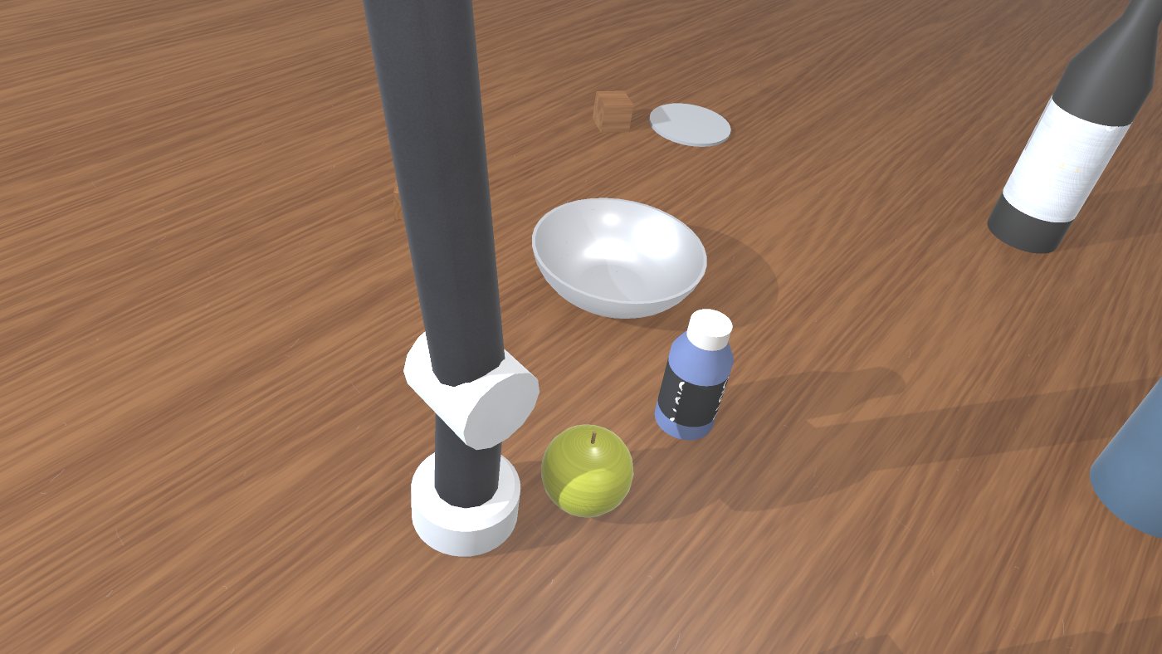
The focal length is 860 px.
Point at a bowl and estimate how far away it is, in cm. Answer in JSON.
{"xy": [617, 256], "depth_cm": 80.7}
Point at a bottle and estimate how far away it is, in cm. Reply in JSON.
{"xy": [695, 377], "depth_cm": 60.8}
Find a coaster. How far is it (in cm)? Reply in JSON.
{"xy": [690, 124], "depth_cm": 102.8}
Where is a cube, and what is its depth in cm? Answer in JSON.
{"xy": [612, 111], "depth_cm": 98.1}
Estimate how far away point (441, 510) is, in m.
0.535
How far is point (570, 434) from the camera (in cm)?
56.9
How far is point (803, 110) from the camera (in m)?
1.104
